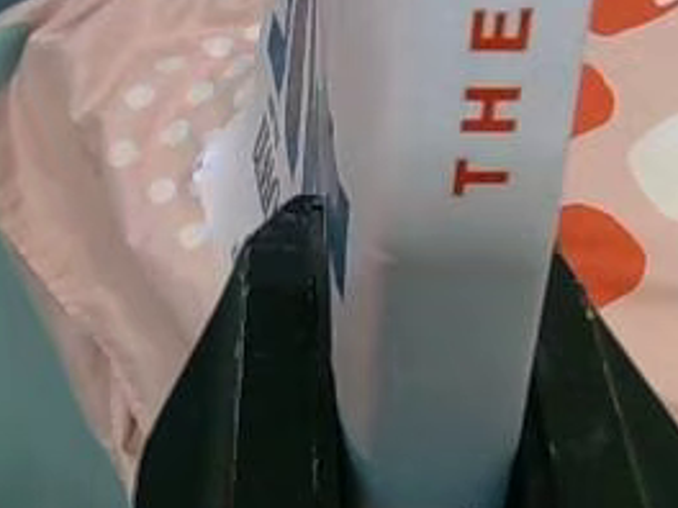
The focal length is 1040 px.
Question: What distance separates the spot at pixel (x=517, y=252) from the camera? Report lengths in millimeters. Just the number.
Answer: 64

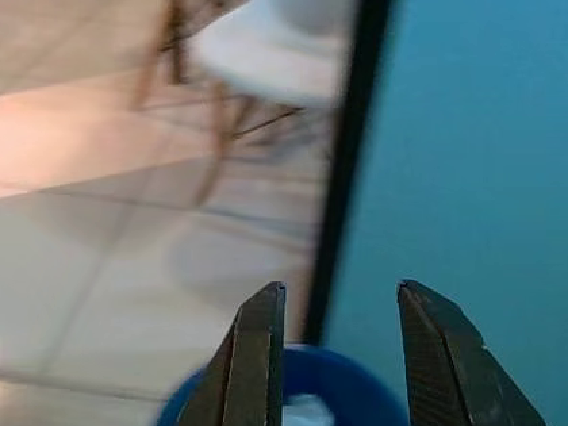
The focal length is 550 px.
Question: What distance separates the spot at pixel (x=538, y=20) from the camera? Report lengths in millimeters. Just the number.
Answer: 410

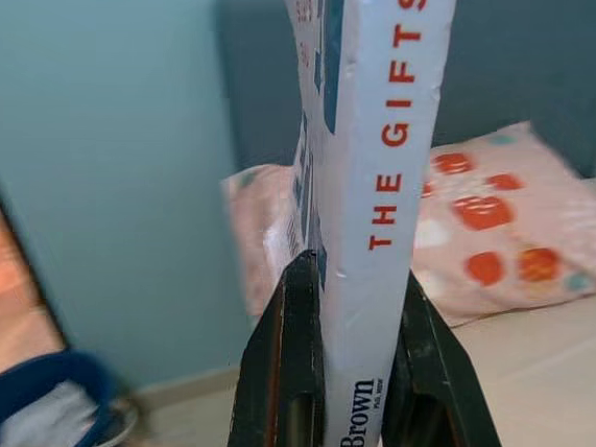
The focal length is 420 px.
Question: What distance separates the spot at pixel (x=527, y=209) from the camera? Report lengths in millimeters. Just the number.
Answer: 664

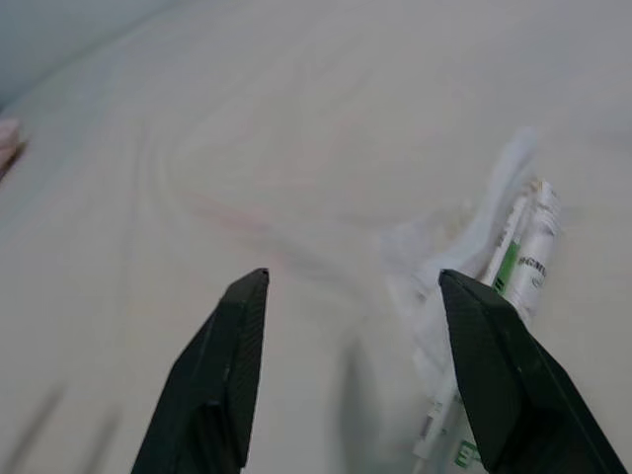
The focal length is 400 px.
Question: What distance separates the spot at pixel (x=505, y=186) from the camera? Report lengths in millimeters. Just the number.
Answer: 187

